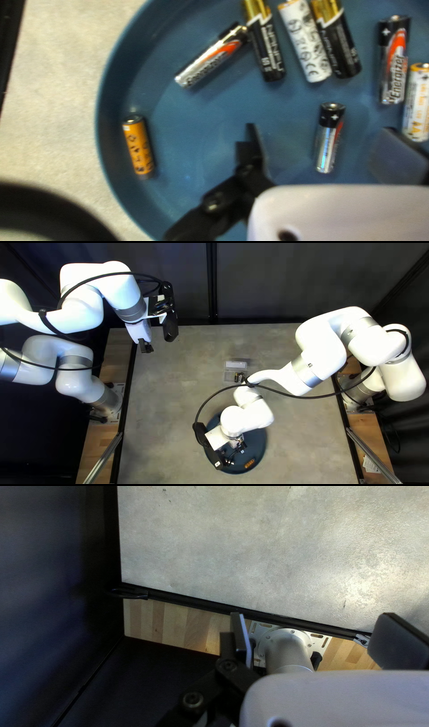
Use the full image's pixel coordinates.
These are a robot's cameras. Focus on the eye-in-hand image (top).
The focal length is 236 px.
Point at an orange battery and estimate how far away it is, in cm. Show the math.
Position in the image: (138, 146)
Edges: (128, 150), (149, 144)
Apparent size = √((149 − 128)² + (150 − 144)²) = 22 px
Physical size ≈ 1.5 cm
Depth = focal length × physical size ÷ apparent size = 236 × 1.5 ÷ 22 = 16.1 cm
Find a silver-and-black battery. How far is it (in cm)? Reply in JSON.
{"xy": [329, 138], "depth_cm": 15.7}
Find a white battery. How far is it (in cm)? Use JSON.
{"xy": [306, 42], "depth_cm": 12.9}
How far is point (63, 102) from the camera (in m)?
0.172
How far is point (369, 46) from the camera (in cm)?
14.0
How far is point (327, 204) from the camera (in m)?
0.071
